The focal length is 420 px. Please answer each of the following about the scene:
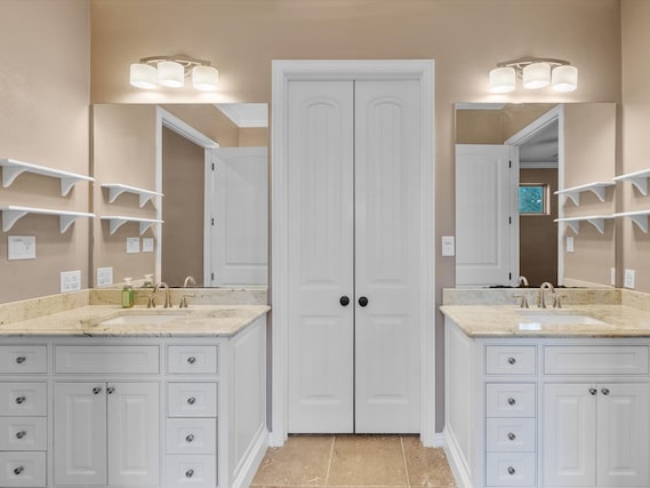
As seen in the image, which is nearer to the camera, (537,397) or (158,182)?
(537,397)

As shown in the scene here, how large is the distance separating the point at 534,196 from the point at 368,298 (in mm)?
1210

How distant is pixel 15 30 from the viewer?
7.12 feet

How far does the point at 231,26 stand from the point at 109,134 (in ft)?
3.36

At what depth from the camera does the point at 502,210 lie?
258cm

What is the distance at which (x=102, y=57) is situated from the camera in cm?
276

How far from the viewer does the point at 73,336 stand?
198 centimetres

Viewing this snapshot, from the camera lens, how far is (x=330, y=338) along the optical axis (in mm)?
2768

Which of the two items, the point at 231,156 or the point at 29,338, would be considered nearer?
the point at 29,338

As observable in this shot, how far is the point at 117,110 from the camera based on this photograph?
274 cm

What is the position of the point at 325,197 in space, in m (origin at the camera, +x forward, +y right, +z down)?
(2.77, 0.00, -0.30)

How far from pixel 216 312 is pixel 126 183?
1.03m

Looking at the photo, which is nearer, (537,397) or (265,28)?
(537,397)

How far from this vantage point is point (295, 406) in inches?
110

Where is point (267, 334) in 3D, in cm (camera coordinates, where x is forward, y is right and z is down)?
(270, -36, 57)

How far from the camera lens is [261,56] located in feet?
8.85

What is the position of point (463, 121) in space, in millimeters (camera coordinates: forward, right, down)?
(2613, 861, -759)

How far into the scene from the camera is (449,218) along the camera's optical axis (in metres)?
2.63

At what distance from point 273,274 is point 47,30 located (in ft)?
6.04

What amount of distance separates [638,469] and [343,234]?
1.91 metres

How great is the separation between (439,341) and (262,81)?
1980 mm
